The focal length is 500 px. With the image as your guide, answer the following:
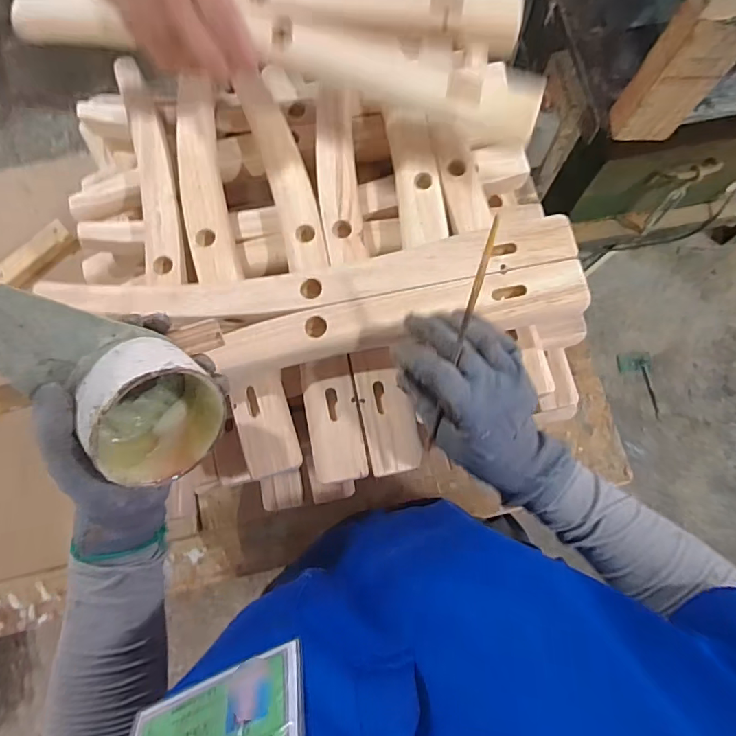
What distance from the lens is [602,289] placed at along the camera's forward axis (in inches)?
56.07

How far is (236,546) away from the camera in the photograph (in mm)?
588

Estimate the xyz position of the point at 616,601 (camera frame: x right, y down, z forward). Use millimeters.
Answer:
(133, 125, 265)

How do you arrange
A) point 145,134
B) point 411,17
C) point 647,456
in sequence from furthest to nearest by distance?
point 647,456, point 145,134, point 411,17

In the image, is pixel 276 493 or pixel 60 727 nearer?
pixel 60 727

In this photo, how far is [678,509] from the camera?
137.7 cm

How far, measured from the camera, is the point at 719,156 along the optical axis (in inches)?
42.59

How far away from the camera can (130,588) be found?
35.3 centimetres

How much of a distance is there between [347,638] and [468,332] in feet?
0.680

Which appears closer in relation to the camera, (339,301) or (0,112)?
(339,301)

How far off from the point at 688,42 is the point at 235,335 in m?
0.546

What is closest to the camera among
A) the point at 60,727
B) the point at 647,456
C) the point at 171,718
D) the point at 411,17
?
the point at 171,718

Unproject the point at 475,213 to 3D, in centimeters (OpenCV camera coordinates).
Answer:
(9.9, -14.2, 45.7)

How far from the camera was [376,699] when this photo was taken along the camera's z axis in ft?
0.775

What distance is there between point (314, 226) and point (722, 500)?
59.88 inches

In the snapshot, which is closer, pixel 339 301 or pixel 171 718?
pixel 171 718

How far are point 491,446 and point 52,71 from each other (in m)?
2.197

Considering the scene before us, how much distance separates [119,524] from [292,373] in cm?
18.4

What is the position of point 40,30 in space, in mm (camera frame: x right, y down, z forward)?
(-292, -300, 441)

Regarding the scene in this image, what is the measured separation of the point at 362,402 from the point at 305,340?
7.1cm

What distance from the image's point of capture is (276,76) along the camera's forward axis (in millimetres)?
593

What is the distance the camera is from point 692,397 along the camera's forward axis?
144.5cm

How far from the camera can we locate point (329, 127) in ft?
1.574
